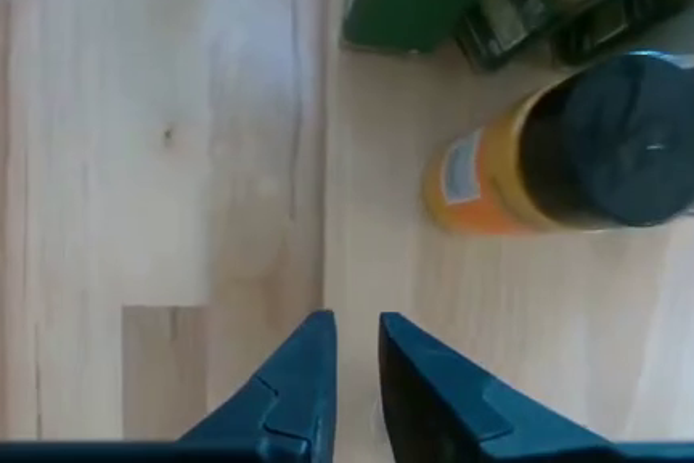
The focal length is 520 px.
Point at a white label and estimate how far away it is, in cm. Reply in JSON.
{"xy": [458, 163], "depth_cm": 19.6}
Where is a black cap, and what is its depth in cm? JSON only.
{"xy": [645, 134], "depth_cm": 13.0}
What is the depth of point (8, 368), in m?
0.266
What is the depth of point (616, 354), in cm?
24.8
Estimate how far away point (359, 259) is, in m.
0.236
